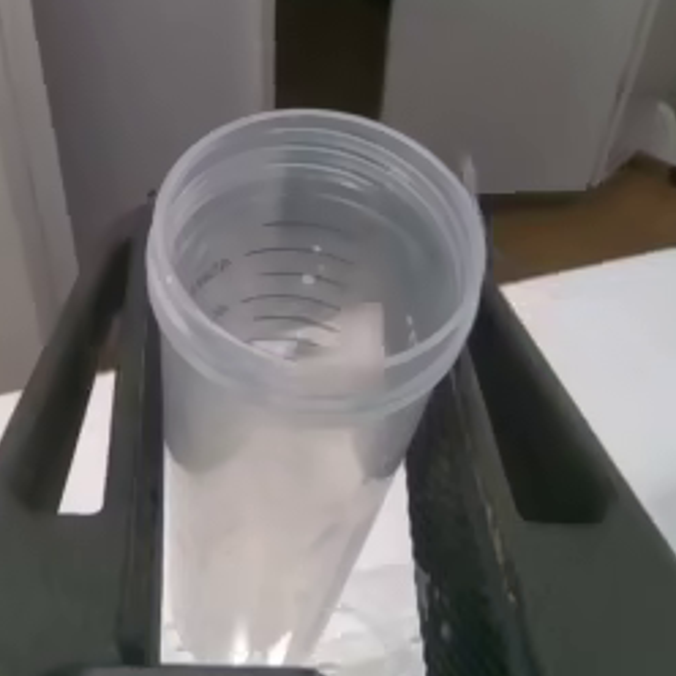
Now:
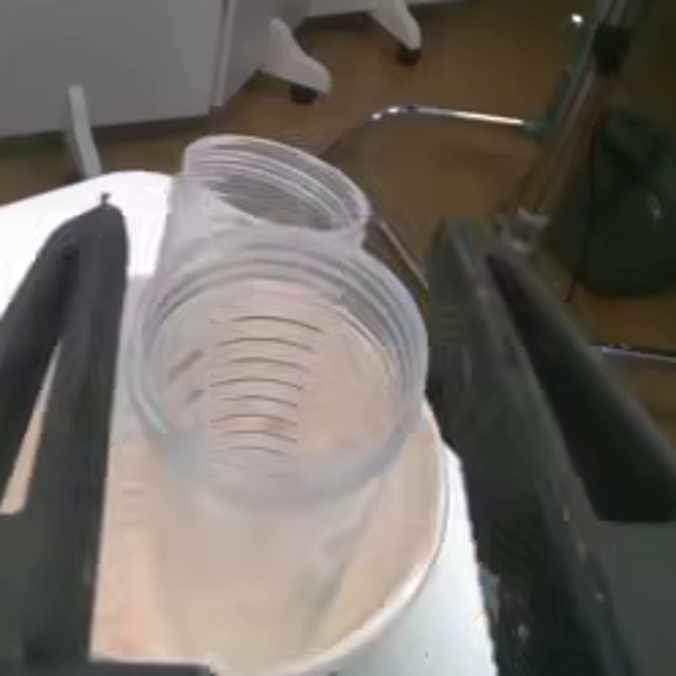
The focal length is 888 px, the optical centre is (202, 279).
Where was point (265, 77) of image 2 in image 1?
[646, 159]
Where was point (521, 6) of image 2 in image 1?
out of view
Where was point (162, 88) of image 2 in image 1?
[547, 163]
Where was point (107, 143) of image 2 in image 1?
[487, 208]
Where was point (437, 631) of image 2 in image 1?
out of view
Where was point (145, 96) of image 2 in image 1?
[530, 170]
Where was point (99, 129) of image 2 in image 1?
[480, 195]
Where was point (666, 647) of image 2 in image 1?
on the gripper
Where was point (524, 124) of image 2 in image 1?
out of view
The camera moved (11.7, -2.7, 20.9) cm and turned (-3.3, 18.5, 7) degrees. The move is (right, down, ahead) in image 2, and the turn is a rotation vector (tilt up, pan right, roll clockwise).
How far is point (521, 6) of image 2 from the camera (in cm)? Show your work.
Match in image 1: out of view, so can't triangulate
Estimated depth ≈ 197.2 cm
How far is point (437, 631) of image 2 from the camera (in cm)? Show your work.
Match in image 1: out of view, so can't triangulate
Estimated depth ≈ 20.4 cm
